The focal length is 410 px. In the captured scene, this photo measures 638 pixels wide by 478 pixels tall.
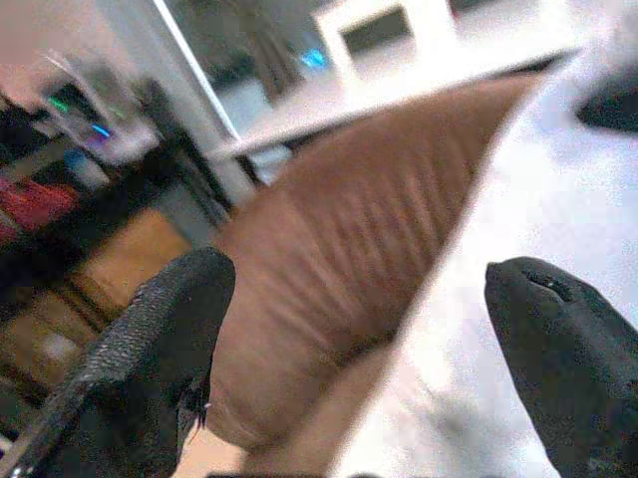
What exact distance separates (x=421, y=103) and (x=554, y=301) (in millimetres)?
669

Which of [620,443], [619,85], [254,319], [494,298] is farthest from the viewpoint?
[254,319]

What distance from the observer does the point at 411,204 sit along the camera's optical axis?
0.668 metres

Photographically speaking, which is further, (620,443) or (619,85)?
(619,85)

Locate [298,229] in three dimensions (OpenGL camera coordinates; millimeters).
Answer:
(-42, 14, -713)

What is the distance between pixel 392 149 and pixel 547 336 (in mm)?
632

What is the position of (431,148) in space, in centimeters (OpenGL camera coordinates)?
(17.4, 14.2, -65.1)

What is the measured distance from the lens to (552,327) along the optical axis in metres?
0.072

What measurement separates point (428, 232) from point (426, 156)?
122 millimetres

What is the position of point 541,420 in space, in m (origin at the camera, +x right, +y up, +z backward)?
(0.041, -0.035, -0.076)

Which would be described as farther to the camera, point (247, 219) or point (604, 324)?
point (247, 219)

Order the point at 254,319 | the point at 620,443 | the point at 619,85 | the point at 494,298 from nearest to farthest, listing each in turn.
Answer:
the point at 620,443, the point at 494,298, the point at 619,85, the point at 254,319

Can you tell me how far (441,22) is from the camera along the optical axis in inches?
48.53

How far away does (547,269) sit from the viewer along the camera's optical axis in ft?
0.279

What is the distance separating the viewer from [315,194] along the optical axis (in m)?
0.716

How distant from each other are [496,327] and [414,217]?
0.589 m

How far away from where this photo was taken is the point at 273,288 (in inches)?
27.20

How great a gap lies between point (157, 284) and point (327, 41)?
1493mm

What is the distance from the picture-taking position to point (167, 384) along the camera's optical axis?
0.221 feet

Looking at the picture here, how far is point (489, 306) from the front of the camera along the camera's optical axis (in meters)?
0.095

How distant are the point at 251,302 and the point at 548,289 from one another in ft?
2.047

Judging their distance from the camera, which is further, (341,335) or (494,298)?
(341,335)

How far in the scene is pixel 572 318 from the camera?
0.071 m
